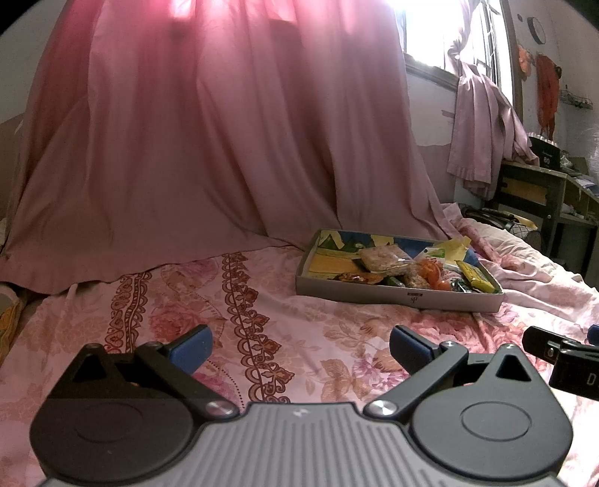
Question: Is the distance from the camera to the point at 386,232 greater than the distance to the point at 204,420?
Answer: yes

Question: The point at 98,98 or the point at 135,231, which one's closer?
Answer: point at 98,98

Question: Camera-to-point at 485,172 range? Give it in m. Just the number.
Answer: 0.791

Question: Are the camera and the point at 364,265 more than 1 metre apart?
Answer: no

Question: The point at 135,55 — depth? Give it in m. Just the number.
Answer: 0.381

